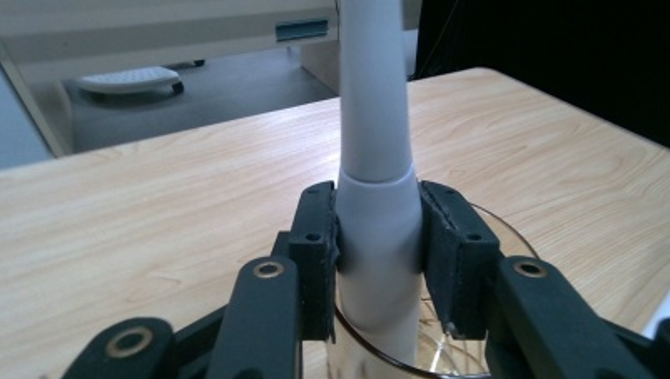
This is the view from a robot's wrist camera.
Q1. The surface at (62, 303) and the surface at (602, 102): distance? Tell me briefly.
A1. Just about 50.8 inches.

Q2. State how much farther from the camera the surface at (455, 15) is than the surface at (102, 216). Tell me briefly.
A2. That's about 37.0 inches.

Q3. which is deeper the surface at (67, 65) or the surface at (219, 242)
Tell me briefly.
A3. The surface at (67, 65) is farther.

Q4. Measure how far the surface at (219, 242) and the surface at (67, 65) are from each other. Tell me briefly.
A4. Approximately 43.5 inches.

Q5. What's the camera depth reading for the surface at (602, 102)? Tell me briefly.
A5. The depth is 40.8 inches.

